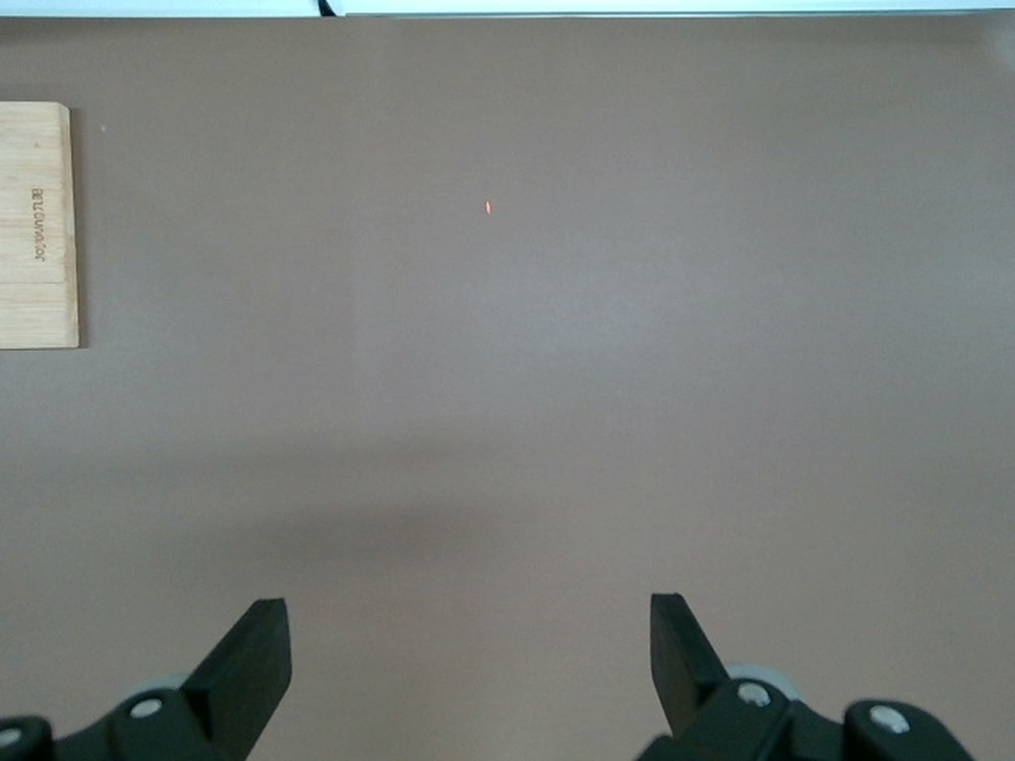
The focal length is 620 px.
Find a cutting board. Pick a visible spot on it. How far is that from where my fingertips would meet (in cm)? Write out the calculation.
Where the fingertips would meet: at (471, 606), depth ≈ 16.4 cm
Cutting board: at (37, 189), depth ≈ 58.8 cm
Forward = object depth - fingertip depth = 58.8 - 16.4 = 42.4 cm
Right of the fingertips ≈ -44.8 cm
Down from the fingertips ≈ -24.7 cm
Straight-line distance = √(forward² + right² + down²) = √(42.4² + (-44.8)² + (-24.7)²) = 66.4 cm
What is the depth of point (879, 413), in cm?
64.5
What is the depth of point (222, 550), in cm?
62.7
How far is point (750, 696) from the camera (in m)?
0.103
